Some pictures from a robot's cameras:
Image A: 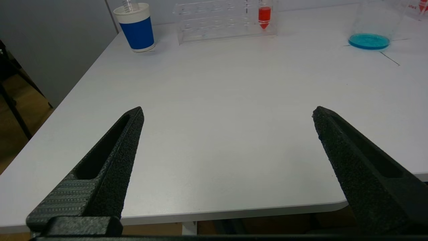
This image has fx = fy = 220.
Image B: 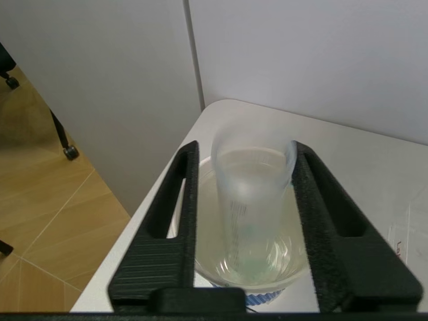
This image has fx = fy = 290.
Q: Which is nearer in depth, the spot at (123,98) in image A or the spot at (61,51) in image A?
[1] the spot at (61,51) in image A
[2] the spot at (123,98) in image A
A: [2] the spot at (123,98) in image A
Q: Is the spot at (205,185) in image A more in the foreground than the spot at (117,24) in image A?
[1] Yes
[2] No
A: [1] Yes
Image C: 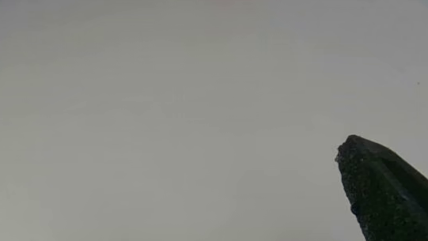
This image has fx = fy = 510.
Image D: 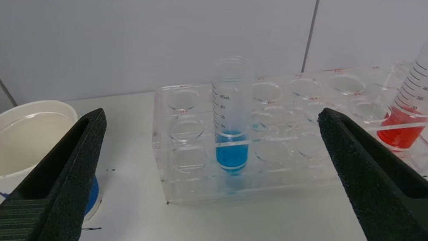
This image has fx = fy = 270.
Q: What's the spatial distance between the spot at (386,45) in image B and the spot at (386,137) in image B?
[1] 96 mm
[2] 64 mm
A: [1] 96 mm
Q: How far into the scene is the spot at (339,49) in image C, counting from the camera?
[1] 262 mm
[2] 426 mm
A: [2] 426 mm
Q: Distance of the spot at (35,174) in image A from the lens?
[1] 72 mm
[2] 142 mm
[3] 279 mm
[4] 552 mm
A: [3] 279 mm
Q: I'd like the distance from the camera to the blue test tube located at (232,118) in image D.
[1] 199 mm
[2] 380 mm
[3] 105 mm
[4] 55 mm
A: [1] 199 mm
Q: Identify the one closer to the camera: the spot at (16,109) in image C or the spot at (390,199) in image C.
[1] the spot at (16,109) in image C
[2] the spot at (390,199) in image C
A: [2] the spot at (390,199) in image C
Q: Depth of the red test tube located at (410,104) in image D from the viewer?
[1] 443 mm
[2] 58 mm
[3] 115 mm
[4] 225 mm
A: [4] 225 mm
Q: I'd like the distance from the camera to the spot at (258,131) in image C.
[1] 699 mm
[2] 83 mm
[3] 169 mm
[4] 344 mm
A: [4] 344 mm
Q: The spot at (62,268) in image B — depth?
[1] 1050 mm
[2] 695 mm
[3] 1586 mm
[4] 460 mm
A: [1] 1050 mm
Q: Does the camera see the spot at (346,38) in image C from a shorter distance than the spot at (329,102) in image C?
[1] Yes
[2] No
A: [2] No
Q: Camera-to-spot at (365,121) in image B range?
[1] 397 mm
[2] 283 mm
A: [2] 283 mm
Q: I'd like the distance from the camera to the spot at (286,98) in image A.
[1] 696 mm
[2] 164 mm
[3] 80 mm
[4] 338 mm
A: [4] 338 mm
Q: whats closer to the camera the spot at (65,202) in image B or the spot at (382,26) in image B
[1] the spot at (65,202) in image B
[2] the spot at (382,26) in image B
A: [2] the spot at (382,26) in image B
